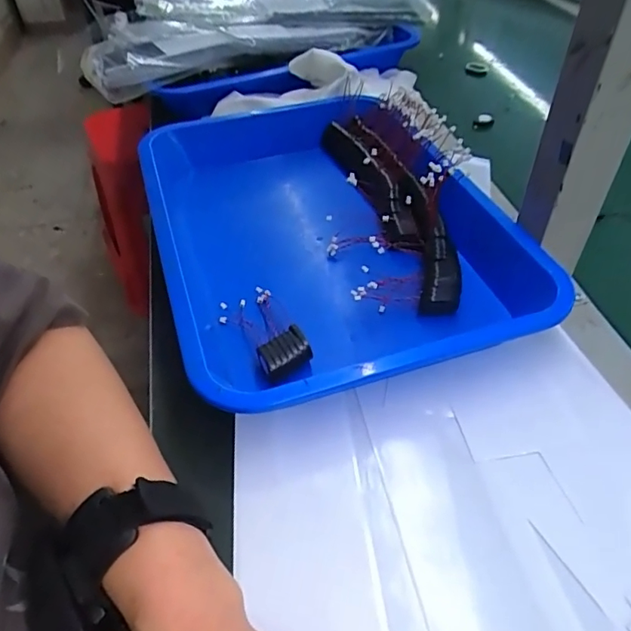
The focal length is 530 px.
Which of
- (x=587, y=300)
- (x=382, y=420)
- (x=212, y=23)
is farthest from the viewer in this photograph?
(x=212, y=23)

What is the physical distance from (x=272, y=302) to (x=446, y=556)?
215 mm

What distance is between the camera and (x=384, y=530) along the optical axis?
29.6cm

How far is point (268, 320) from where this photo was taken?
1.323 feet

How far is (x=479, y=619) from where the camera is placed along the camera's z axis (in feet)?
0.868

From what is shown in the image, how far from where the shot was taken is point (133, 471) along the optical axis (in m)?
0.272

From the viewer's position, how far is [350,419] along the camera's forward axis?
34.6cm

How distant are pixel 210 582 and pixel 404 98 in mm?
444

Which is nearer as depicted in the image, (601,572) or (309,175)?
(601,572)

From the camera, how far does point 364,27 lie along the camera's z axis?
699mm

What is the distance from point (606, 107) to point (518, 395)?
19.1 centimetres

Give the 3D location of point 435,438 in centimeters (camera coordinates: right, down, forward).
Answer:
(7.6, 7.9, 33.6)

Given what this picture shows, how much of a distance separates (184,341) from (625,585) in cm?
28.1

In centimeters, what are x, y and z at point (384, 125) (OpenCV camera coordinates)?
(7.1, -19.5, 54.1)

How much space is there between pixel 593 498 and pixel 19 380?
1.073 feet

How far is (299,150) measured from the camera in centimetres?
57.8

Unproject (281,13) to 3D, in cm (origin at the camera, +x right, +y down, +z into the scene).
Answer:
(-4.2, -37.6, 65.6)

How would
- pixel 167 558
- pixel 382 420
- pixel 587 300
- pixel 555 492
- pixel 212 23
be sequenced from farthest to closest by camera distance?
pixel 212 23, pixel 587 300, pixel 382 420, pixel 555 492, pixel 167 558

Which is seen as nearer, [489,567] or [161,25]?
[489,567]

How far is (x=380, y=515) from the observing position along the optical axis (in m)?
0.302

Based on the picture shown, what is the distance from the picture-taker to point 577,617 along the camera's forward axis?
0.264 metres

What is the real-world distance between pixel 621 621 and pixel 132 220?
1152mm

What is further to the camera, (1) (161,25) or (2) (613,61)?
(1) (161,25)
